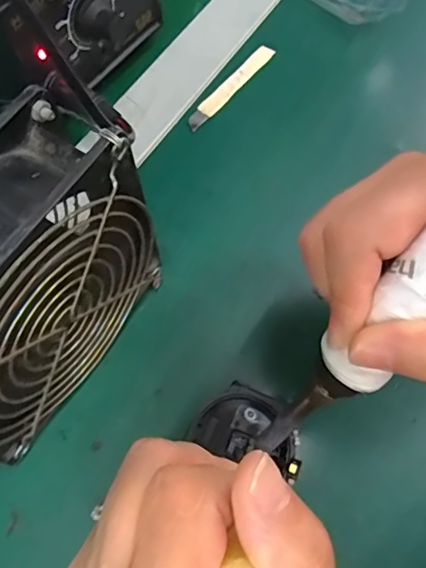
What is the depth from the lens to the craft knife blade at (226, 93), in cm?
33.6
